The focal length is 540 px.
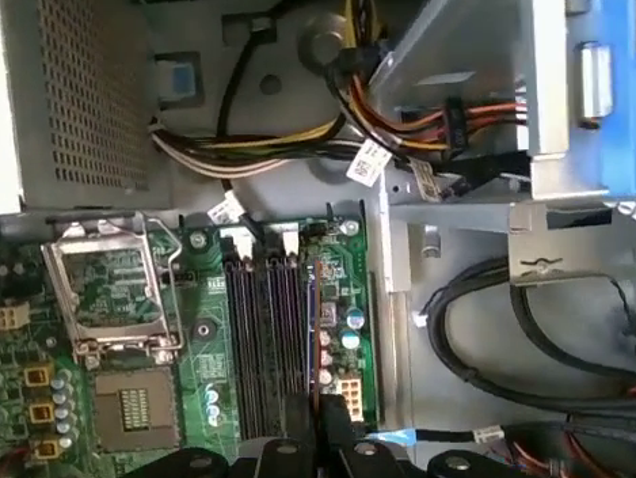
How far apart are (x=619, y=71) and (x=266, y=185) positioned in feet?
0.578

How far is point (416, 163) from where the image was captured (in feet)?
0.758

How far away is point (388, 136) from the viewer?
22.4 cm

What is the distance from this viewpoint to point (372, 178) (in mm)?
236

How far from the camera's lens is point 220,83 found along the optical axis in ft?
0.848

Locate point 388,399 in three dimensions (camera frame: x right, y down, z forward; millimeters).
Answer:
(36, 83, 275)

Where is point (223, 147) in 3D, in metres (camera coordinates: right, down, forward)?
(-0.044, -0.042, 0.248)

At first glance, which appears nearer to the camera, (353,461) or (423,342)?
(353,461)

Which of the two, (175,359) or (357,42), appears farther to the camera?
(175,359)

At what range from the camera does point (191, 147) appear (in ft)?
0.788

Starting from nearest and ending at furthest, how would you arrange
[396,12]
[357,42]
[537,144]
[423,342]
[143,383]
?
1. [537,144]
2. [396,12]
3. [357,42]
4. [143,383]
5. [423,342]

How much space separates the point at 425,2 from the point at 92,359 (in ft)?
0.695

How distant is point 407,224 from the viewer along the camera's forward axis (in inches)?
10.37

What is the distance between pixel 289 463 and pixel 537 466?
0.191m

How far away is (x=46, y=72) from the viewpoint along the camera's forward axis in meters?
0.126

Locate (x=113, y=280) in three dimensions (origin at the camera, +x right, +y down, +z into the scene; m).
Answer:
(-0.099, 0.020, 0.251)

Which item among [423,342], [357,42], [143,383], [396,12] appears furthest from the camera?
[423,342]

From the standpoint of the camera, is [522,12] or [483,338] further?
[483,338]

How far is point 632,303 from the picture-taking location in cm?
28.2

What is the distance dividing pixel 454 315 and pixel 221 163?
0.140 m

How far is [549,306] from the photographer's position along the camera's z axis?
0.281 m

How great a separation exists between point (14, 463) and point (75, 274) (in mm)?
102

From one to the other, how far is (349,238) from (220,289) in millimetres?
66
